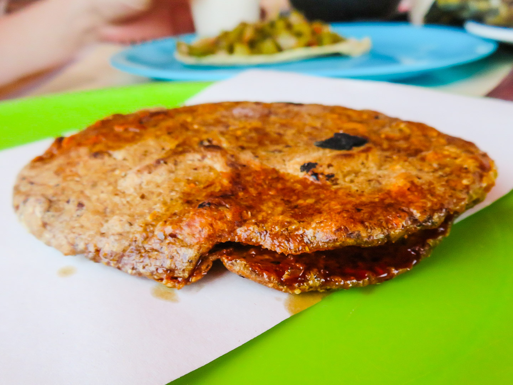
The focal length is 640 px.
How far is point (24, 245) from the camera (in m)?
0.179
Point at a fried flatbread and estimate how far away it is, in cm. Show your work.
Position in the image: (243, 185)
Endpoints: (14, 199), (495, 170)
Span in the image = sqrt((495 - 14)**2 + (199 - 170)**2) = 482 px
Actual span ~ 12.8 cm
Depth = focal length * actual span / span in the image = 640 * 12.8 / 482 = 17.0 cm
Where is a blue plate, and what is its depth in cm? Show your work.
Position in the image: (378, 62)
Endpoints: (114, 66), (495, 47)
Span in the image = sqrt((495 - 114)**2 + (66 - 47)**2) = 381 px
Actual span ~ 22.4 cm
Depth = focal length * actual span / span in the image = 640 * 22.4 / 381 = 37.6 cm
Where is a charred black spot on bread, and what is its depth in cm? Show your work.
Position in the image: (341, 142)
Endpoints: (314, 143), (367, 140)
Span in the image = sqrt((367 - 314)**2 + (143 - 140)**2) = 53 px
Actual span ~ 1.5 cm
Depth = focal length * actual span / span in the image = 640 * 1.5 / 53 = 18.1 cm
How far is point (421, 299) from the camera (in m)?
0.156
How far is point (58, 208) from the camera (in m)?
0.172
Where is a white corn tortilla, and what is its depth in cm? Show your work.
Position in the image: (282, 56)
Endpoints: (179, 60), (369, 46)
Span in the image = sqrt((369 - 179)**2 + (60 - 46)**2) = 191 px
Actual span ~ 11.6 cm
Depth = focal length * actual span / span in the image = 640 * 11.6 / 191 = 38.9 cm
